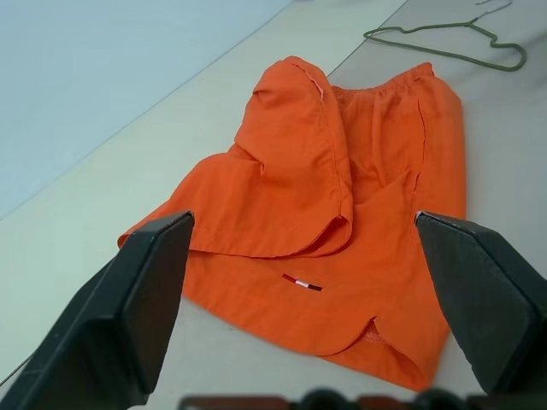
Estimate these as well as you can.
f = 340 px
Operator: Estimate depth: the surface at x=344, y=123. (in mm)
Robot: 369 mm
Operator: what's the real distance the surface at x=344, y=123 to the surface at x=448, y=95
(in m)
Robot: 0.107 m
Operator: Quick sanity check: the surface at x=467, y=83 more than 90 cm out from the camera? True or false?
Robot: false
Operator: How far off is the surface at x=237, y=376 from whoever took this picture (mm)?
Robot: 232 mm
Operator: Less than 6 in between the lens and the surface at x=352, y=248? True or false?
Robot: false
